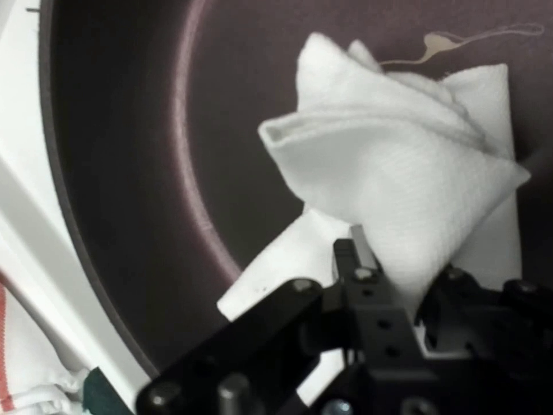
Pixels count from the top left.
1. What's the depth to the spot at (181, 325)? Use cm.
22.7 cm
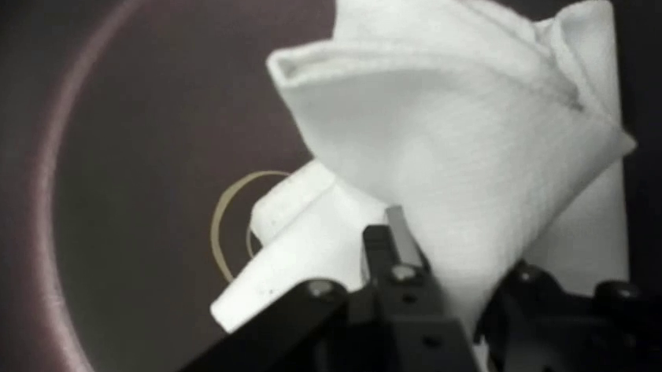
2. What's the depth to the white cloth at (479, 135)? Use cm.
13.3 cm
